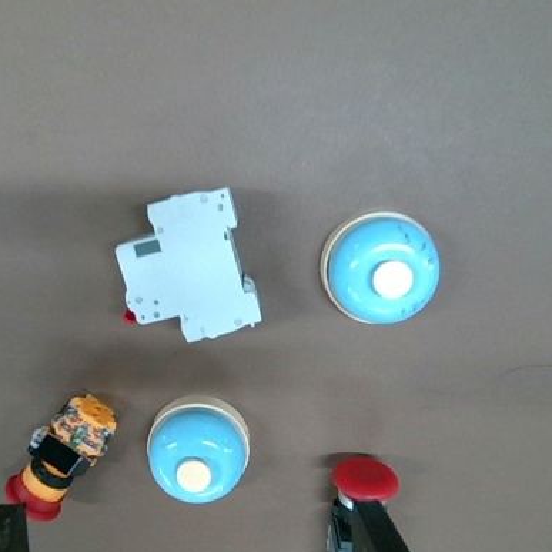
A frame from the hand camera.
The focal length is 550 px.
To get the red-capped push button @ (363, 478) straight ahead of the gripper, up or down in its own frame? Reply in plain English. To aim directly at the red-capped push button @ (363, 478), the end effector must shift, in its own frame, down.
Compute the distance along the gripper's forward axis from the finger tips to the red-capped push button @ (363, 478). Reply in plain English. Counting only the direction the gripper points, the red-capped push button @ (363, 478) is ahead of the jaw tips by 6.1 in.
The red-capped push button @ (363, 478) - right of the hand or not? yes
